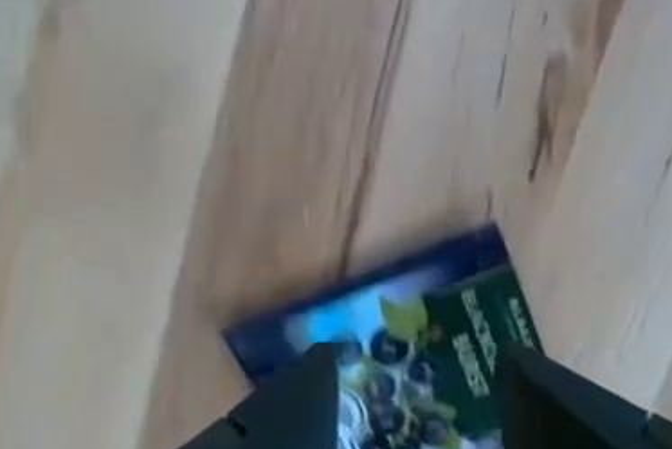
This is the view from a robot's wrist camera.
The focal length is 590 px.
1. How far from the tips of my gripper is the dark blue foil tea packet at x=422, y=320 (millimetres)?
36
